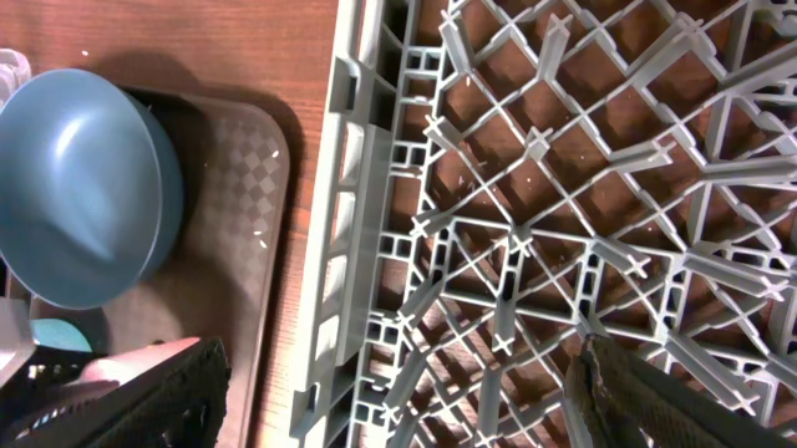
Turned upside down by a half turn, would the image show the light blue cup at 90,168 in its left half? No.
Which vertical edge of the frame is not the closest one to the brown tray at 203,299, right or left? Right.
